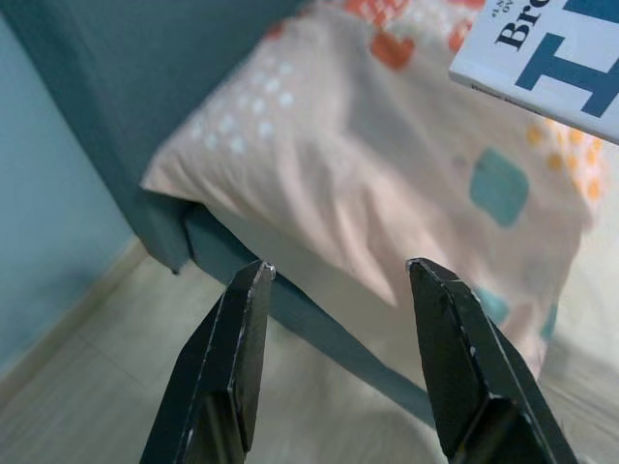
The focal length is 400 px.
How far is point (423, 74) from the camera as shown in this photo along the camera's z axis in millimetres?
322

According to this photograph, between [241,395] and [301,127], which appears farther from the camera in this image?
[301,127]

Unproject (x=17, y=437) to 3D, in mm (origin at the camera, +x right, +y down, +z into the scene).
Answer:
(-472, 328, 622)

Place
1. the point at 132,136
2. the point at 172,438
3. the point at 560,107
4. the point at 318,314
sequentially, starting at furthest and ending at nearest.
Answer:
1. the point at 318,314
2. the point at 132,136
3. the point at 560,107
4. the point at 172,438

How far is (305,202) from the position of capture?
326mm

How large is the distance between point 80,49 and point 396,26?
0.904 ft

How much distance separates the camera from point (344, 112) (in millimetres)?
314

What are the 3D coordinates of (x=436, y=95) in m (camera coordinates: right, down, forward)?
(0.094, -0.106, 0.315)

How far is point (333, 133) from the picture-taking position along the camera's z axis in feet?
1.026

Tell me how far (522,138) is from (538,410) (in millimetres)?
301

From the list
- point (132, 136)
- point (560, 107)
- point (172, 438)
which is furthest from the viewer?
point (132, 136)

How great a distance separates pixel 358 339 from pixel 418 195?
10.66 inches

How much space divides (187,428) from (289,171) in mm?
275

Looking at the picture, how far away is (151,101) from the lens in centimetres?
43.1

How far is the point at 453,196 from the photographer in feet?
0.963

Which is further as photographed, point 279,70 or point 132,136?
point 132,136

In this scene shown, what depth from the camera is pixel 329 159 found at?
311 mm

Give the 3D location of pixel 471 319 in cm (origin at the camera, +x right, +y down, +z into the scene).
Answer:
(3.1, 1.8, 8.0)

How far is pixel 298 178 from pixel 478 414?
0.268 metres

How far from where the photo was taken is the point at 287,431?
665 millimetres

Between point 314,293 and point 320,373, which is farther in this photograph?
point 320,373

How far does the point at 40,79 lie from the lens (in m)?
0.402

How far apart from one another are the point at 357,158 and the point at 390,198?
0.132ft
